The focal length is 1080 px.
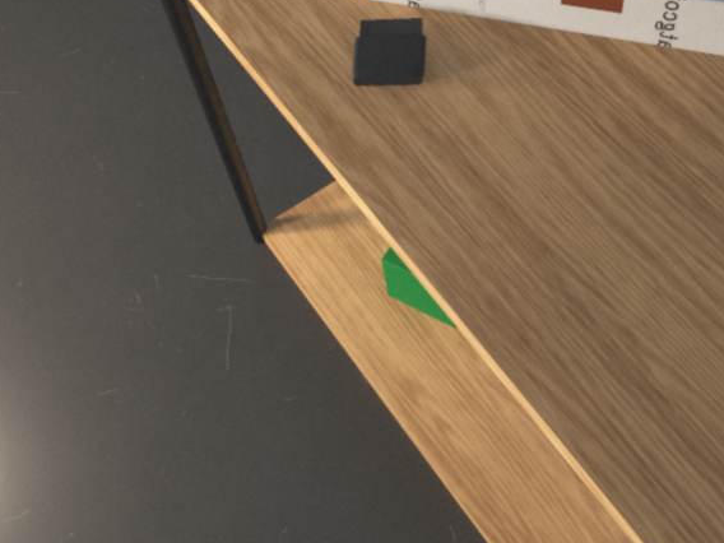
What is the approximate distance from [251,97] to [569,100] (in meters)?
0.49

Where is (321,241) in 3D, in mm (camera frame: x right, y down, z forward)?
(-33, -24, 884)

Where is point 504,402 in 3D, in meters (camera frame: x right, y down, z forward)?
(0.104, 0.096, 0.801)

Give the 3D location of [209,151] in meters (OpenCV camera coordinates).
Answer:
(-0.135, -0.107, 0.957)

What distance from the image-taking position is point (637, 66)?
0.54 m

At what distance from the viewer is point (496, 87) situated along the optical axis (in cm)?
54.5

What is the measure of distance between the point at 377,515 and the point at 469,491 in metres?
0.07

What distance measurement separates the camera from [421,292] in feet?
2.66

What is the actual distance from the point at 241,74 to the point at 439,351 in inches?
13.39

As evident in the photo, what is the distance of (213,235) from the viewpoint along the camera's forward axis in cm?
91.4

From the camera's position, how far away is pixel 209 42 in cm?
101.8

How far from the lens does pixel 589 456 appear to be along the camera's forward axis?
1.473ft

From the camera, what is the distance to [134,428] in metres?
0.84

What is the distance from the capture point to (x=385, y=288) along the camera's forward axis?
85.7 centimetres

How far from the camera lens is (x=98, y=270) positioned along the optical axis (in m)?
0.91

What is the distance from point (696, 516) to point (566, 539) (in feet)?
1.07
